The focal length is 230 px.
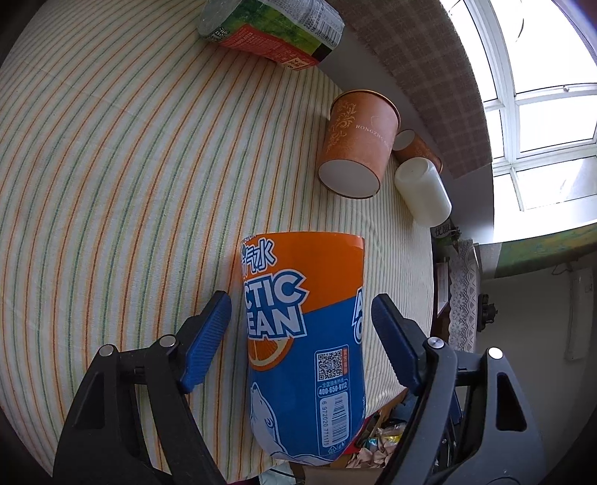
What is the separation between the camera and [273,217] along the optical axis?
153 mm

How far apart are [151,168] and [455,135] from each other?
0.493 metres

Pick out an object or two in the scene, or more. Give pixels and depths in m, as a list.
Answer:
- striped table (112, 168): 0.083 m
- blue-and-orange Arctic Ocean cup (304, 336): 0.086 m

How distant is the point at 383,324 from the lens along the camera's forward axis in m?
0.098

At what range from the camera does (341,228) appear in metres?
0.207

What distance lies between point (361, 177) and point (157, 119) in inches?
5.82

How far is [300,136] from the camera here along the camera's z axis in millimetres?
185

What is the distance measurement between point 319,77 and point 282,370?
28.6 cm

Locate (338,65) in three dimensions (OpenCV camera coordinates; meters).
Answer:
(0.056, -0.246, 0.258)

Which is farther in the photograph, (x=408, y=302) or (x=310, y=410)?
(x=408, y=302)

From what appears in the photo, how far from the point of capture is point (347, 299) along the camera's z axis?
0.303ft

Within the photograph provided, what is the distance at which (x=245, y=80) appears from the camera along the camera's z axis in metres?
0.148

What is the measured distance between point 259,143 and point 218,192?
0.166 ft

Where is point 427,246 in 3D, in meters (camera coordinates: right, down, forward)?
(0.259, 0.019, 0.413)

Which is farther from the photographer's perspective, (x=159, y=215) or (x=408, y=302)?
(x=408, y=302)

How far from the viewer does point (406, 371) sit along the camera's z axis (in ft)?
0.223

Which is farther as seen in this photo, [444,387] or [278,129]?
[278,129]

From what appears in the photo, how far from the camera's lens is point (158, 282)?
0.314ft
